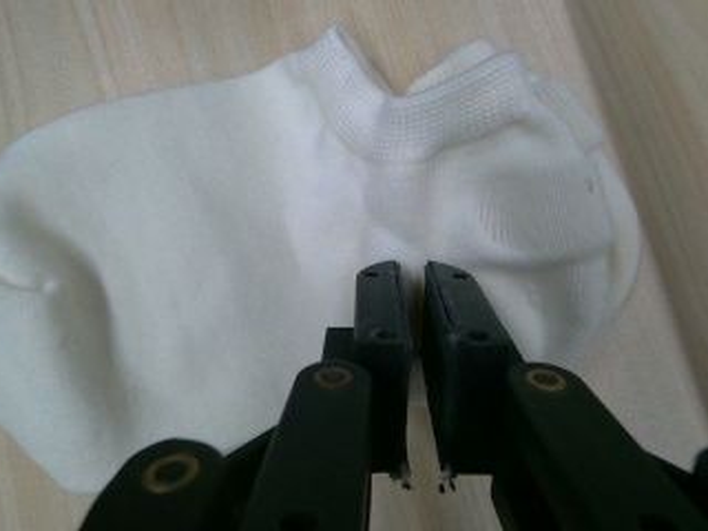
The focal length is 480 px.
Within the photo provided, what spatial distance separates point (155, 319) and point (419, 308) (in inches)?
2.08

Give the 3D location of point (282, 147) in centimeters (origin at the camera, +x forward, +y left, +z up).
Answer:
(10.3, 1.5, 2.5)

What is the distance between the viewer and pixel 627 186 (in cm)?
11.7

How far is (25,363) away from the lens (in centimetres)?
8.9

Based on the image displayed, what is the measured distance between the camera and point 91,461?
9.0cm

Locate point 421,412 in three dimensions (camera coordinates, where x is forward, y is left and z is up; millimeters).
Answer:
(97, -14, -30)

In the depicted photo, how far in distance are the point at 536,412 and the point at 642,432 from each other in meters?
0.072

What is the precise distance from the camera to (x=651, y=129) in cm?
11.7

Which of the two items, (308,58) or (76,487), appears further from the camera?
(308,58)

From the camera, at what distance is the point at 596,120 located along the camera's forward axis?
11.8 cm

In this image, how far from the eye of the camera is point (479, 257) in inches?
3.63

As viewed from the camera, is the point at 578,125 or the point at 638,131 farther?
the point at 638,131

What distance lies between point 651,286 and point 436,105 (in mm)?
71

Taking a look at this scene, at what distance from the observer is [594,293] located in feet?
0.297

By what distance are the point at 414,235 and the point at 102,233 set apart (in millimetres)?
65

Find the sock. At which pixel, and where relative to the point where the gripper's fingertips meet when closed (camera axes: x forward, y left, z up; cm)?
[169, 242], offset (-0.6, 5.1, 1.2)

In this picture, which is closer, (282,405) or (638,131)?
(282,405)

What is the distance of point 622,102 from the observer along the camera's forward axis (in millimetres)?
119
